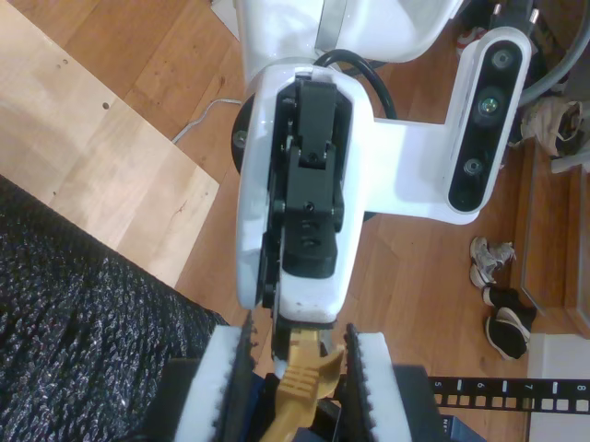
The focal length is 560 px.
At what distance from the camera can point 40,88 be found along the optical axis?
55.3 centimetres

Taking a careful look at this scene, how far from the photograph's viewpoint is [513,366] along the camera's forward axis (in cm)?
240.2

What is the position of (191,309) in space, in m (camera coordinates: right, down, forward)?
(-0.107, 0.088, 0.545)

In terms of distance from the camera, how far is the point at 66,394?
46.1 centimetres

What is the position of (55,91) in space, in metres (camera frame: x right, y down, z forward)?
(-0.245, -0.127, 0.564)

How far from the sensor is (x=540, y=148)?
8.202 feet

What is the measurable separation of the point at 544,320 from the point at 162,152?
2091 millimetres

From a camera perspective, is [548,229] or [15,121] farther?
[548,229]

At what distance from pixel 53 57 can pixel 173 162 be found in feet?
0.54

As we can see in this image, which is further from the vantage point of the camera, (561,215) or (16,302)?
(561,215)

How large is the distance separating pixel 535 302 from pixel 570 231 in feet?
1.30

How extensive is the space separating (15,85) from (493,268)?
6.582ft

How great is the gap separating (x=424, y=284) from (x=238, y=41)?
3.402ft

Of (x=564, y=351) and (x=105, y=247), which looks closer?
(x=105, y=247)

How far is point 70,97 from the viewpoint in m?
0.57

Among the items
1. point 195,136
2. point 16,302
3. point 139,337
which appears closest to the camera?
point 16,302

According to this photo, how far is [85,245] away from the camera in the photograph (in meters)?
0.48

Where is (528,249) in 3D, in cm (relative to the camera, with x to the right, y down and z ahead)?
(90.2, 11.9, 224.9)

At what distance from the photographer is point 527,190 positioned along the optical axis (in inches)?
93.58

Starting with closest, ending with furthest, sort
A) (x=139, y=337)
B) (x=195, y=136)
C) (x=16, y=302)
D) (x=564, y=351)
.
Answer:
(x=16, y=302)
(x=139, y=337)
(x=195, y=136)
(x=564, y=351)

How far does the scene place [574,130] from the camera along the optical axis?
2.48 meters

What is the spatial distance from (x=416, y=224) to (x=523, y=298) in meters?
0.59

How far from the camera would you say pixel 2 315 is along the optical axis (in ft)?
1.41
